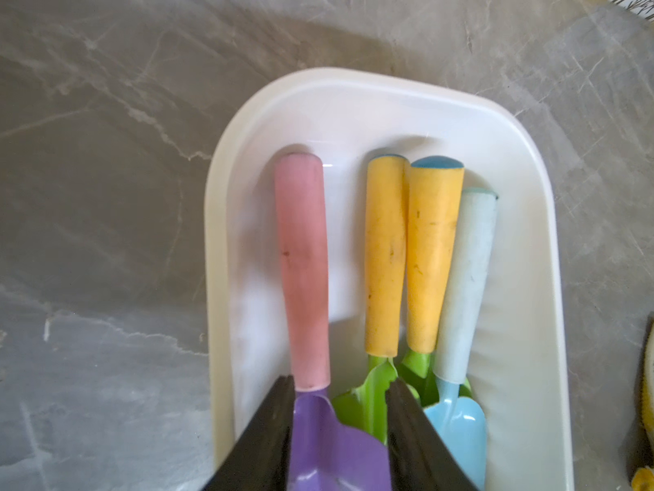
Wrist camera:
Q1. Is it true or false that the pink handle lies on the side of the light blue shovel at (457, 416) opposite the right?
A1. True

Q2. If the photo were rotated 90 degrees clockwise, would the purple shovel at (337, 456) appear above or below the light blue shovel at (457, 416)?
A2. Above

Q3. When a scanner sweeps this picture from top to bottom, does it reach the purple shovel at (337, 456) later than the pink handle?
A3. Yes

